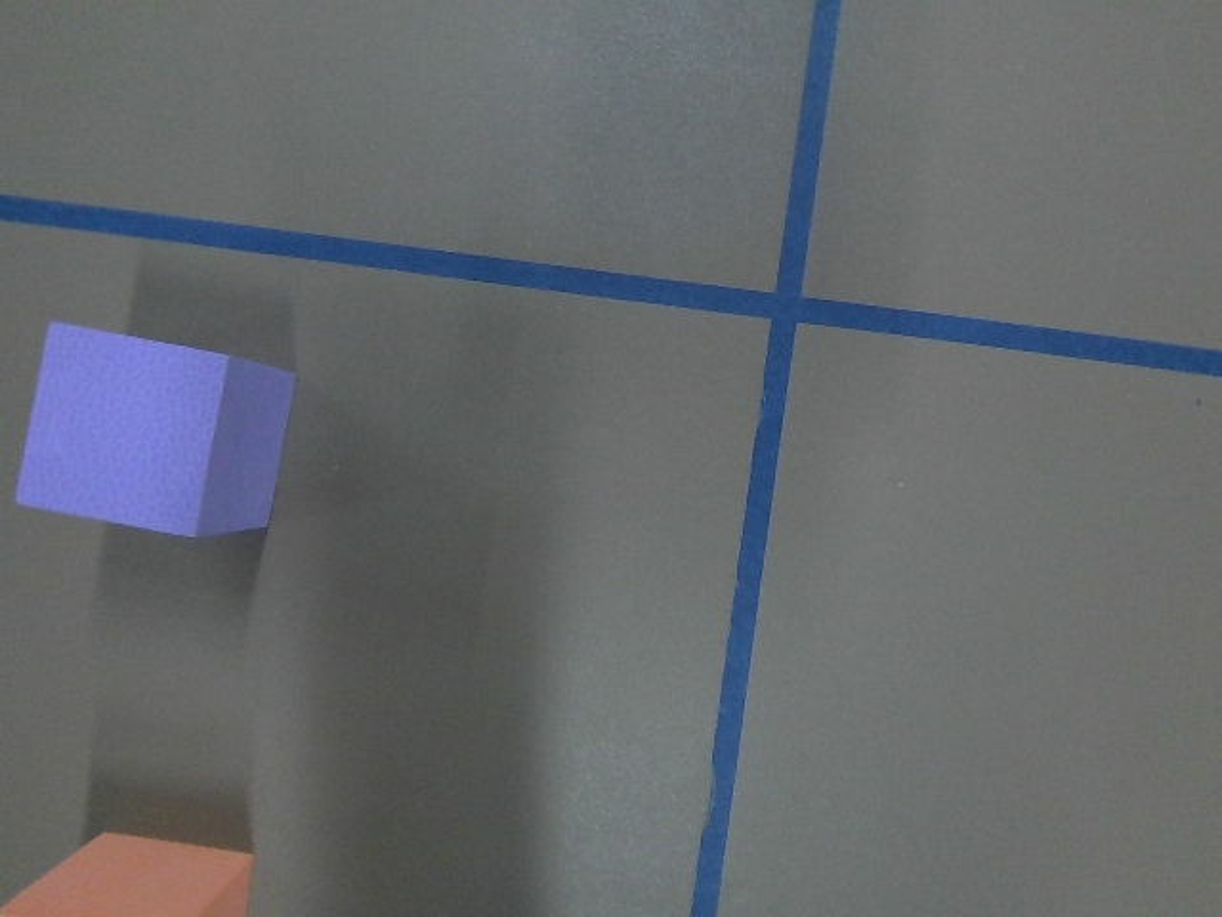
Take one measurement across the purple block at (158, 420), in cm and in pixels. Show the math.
True size: about 5.9 cm
Edge pixels: (139, 525), (173, 345)
Size in the image = sqrt((173 - 139)^2 + (525 - 345)^2) = 183 px
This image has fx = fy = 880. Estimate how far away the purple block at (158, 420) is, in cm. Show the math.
Depth = focal length * true size / size in the image = 880 * 5.9 / 183 = 28.4 cm
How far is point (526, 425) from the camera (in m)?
0.34
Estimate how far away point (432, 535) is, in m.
0.34
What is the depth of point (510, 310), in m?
0.34
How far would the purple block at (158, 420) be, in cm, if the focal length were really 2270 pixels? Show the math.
Depth = focal length * true size / size in the image = 2270 * 5.9 / 183 = 73.2 cm
